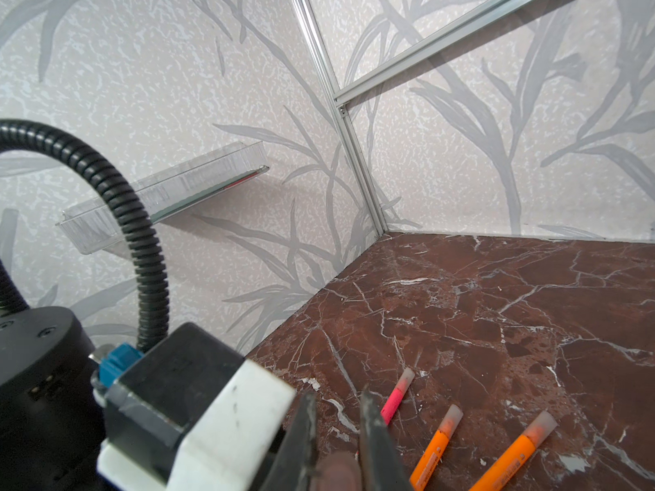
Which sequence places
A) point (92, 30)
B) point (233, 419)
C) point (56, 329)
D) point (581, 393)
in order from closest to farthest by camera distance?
point (233, 419)
point (56, 329)
point (581, 393)
point (92, 30)

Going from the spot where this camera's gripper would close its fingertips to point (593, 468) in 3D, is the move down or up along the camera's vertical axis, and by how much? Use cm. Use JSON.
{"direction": "down", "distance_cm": 13.9}

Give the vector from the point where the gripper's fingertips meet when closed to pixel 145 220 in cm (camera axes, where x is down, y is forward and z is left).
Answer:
(-6.0, 0.7, 6.6)

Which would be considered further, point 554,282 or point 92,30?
point 92,30

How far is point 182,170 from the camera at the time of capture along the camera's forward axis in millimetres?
578

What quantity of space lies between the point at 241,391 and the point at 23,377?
0.09m

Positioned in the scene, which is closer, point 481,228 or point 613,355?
point 613,355

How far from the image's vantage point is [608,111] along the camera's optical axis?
413 millimetres

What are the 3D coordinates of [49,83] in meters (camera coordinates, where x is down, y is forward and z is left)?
(-0.257, 0.479, 0.470)

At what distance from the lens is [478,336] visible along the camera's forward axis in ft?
1.34

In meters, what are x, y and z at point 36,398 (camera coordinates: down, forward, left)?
(0.057, 0.111, 0.115)

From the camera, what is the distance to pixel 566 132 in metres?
0.46

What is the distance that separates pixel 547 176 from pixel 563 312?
0.847ft

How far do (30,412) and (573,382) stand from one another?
0.45 m

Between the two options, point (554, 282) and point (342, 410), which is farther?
point (554, 282)

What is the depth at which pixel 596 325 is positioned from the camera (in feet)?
1.15

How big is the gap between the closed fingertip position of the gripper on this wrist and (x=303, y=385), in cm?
42.7

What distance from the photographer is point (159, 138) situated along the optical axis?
57.3cm

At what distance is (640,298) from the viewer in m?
0.35

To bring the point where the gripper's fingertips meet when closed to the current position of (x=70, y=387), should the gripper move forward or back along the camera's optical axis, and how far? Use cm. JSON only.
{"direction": "forward", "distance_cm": 2.7}

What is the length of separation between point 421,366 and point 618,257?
0.34 metres

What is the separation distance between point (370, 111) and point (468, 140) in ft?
0.89

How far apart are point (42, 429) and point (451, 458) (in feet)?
1.13

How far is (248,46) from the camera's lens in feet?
2.15

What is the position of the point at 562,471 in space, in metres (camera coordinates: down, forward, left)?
(0.197, 0.251, -0.220)

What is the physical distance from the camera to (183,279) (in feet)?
2.01

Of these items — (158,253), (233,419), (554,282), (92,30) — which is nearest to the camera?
(233,419)
